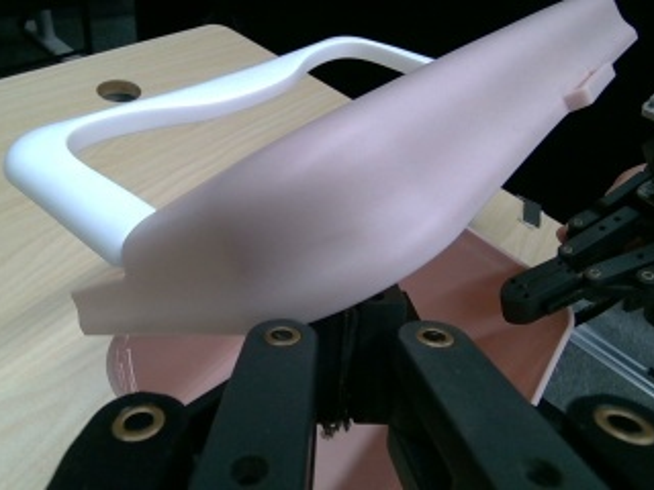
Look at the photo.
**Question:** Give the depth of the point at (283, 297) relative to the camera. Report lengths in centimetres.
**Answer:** 8.1

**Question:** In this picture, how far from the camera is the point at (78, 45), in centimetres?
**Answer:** 166.8

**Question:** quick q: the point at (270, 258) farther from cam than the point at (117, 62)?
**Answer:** nope

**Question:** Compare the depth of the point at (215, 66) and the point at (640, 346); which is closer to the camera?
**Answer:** point at (215, 66)

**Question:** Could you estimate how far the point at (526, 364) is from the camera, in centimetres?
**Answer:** 26.3

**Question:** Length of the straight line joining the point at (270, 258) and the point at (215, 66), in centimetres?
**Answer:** 59.1

